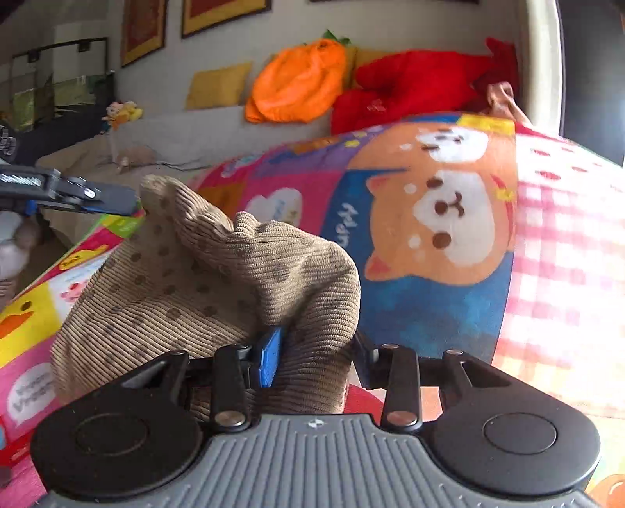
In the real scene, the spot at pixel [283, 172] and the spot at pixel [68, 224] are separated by 1197mm, point to point.
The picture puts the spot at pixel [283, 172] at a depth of 417mm.
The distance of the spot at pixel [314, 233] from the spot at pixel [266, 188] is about 147mm.
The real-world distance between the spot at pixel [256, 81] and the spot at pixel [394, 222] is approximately 995mm.
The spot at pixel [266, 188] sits 424mm from the camera.
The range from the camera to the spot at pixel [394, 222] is 267mm.
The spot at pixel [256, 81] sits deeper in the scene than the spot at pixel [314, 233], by 618mm.
